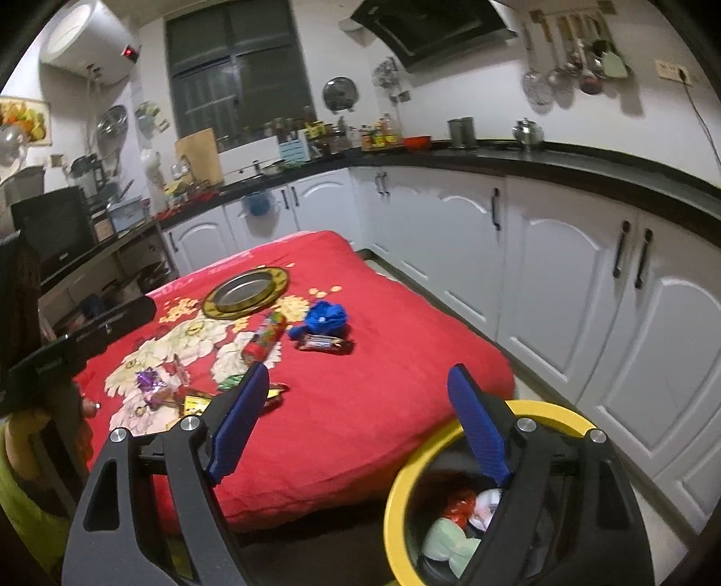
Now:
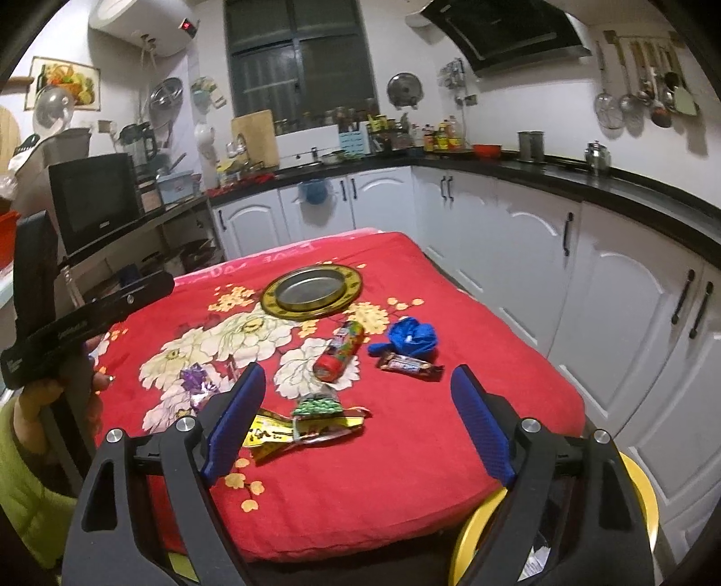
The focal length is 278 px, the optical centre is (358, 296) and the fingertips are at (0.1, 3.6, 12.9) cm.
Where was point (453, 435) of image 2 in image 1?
[361, 399]
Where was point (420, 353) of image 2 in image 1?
[331, 330]
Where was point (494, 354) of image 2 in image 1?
[405, 324]
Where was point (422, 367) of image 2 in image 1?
[333, 343]
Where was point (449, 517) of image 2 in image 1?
[366, 478]
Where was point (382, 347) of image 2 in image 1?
[299, 330]
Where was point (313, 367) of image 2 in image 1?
[242, 355]
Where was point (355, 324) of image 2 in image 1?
[277, 314]
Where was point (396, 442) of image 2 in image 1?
[310, 410]
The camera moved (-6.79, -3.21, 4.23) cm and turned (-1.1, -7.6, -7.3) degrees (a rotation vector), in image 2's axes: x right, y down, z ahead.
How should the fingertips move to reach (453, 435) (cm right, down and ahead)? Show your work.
Match in image 1: (361, 399)
Lens distortion: too large to triangulate
Depth by eye ≈ 24.0 cm
Right of the camera ≈ 9.5 cm
Down from the camera ≈ 13.9 cm
From the fingertips = (right, down, depth) - fingertips = (9.5, 13.9, 24.0) - (0.1, 3.6, 12.9) = (9.4, 10.3, 11.1) cm
Between the fingers? no
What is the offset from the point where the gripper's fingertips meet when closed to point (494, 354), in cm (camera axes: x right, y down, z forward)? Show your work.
Match in image 1: (405, 324)
Lens distortion: too large to triangulate
Depth by eye ≈ 31.9 cm
Right of the camera ≈ 17.4 cm
Down from the camera ≈ 7.5 cm
From the fingertips = (right, down, depth) - fingertips = (17.4, 7.5, 31.9) - (0.1, 3.6, 12.9) = (17.3, 3.9, 19.0) cm
Between the fingers? no
